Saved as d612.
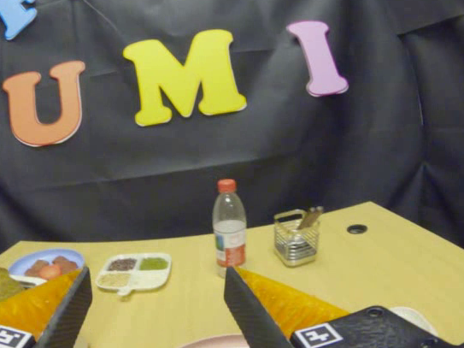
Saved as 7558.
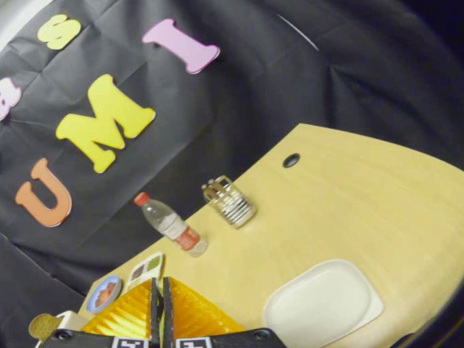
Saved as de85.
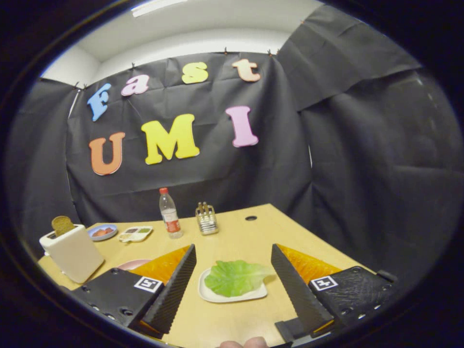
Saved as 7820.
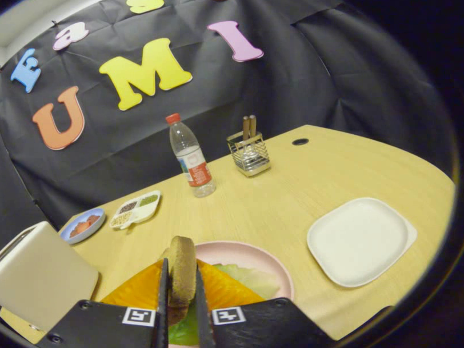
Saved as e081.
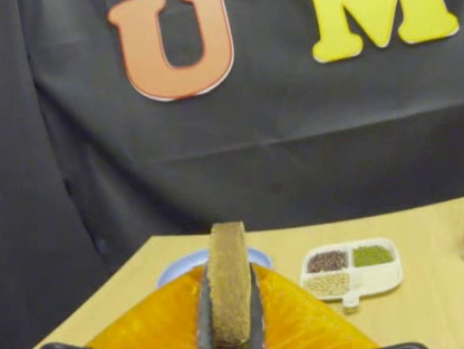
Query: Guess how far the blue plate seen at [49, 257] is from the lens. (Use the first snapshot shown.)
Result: 59.2 cm
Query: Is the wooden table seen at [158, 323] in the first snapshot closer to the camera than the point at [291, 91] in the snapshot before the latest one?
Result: yes
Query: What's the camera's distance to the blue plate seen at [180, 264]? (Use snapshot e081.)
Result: 68.8 cm
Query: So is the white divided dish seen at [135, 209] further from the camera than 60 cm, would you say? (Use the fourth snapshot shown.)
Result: no
